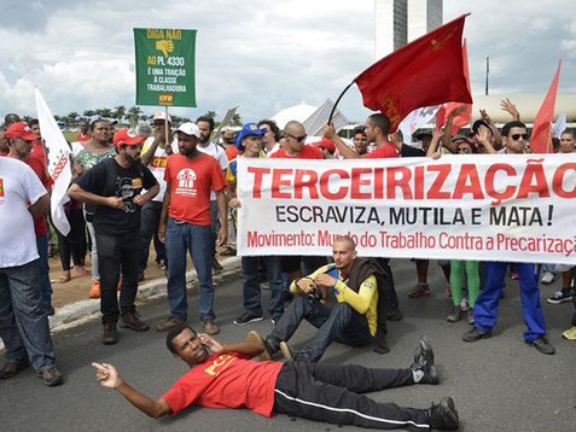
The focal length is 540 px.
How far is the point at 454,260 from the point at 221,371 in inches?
107

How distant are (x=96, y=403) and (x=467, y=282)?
3.61 meters

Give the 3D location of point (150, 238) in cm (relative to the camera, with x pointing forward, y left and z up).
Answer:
(714, 182, -30)

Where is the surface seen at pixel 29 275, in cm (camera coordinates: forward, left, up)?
(418, 200, -46)

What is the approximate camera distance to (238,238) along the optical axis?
543 centimetres

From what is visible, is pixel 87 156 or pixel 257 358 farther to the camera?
pixel 87 156

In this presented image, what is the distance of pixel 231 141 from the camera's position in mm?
9629

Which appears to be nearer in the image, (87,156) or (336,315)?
(336,315)

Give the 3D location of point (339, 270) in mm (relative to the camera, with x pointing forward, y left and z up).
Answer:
(4706, -454, -481)

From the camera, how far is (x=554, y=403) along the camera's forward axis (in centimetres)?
363

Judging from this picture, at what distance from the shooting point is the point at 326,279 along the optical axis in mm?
4362

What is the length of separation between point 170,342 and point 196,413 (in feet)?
1.67

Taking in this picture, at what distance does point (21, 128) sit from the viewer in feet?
18.4

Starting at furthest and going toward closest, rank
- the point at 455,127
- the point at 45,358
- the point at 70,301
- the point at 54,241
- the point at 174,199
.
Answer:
the point at 54,241 > the point at 455,127 > the point at 70,301 > the point at 174,199 > the point at 45,358

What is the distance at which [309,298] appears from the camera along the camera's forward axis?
457 cm

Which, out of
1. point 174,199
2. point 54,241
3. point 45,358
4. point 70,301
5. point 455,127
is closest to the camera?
point 45,358

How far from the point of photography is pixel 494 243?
488 centimetres

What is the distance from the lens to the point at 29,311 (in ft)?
13.7

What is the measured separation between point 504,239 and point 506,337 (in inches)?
35.8

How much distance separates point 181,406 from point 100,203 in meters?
2.17

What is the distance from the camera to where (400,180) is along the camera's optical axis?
514cm

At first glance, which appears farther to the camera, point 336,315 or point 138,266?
point 138,266

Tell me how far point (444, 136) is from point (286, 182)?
5.67ft
